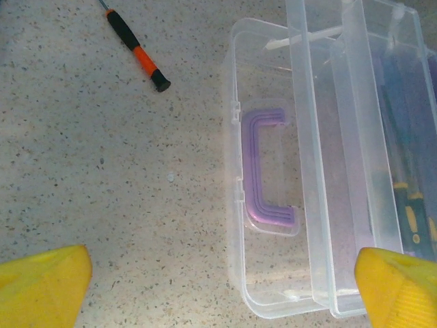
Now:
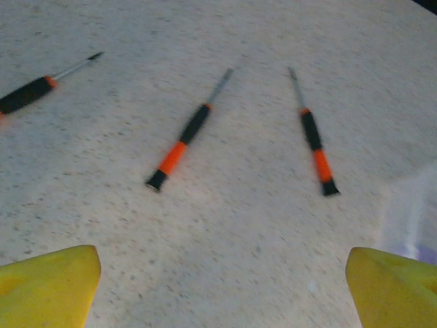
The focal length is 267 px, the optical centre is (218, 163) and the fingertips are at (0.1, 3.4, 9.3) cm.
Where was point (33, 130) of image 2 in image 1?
out of view
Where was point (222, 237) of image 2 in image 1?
[56, 161]
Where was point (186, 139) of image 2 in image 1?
out of view
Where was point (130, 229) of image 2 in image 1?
out of view
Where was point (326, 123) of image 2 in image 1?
[141, 22]
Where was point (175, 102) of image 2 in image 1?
out of view
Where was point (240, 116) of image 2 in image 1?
[36, 37]
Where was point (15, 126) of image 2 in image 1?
out of view
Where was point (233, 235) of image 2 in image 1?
[68, 155]
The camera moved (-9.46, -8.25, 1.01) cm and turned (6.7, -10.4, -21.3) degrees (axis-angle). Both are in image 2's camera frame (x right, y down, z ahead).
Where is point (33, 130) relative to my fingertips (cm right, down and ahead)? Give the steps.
In image 1: out of view, so can't triangulate
Estimated depth ≈ 21.6 cm
Right of the camera ≈ -15.2 cm
Down from the camera ≈ -2.7 cm
From the fingertips = (right, down, depth) − fingertips = (-15.2, -2.7, 21.6) − (0.1, 3.4, 9.3) = (-15.3, -6.1, 12.3) cm
Would the fingertips close on that exact spot? no
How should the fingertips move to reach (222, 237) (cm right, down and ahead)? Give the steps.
In image 1: (56, 161)
Lens distortion: small
Corrected for the turn = (56, 161) rotated by (-6.7, 10.4, 21.3) degrees = (121, 145)
Disparity in x = 121 − 222 = -101 px
Pixels from centre = 121 − 218 = -97 px
Depth = (focal length × move right − pixels from centre × move ahead) ÷ disparity = (267 × (-9.46) − (-97) × 1.01) ÷ (-101) = (-2525.82 − (-97.97)) ÷ (-101) = -2427.85 ÷ (-101) = 24.0 cm
Right of the camera = (x − centre x) × depth ÷ focal length = (222 − 218) × 24.0 ÷ 267 = 0.4 cm
Down from the camera = (y − centre y) × depth ÷ focal length = (237 − 163) × 24.0 ÷ 267 = 6.7 cm
From the fingertips = (right, down, depth) − fingertips = (0.4, 6.7, 24.0) − (0.1, 3.4, 9.3) = (0.3, 3.3, 14.7) cm
Would the fingertips close on that exact spot? no
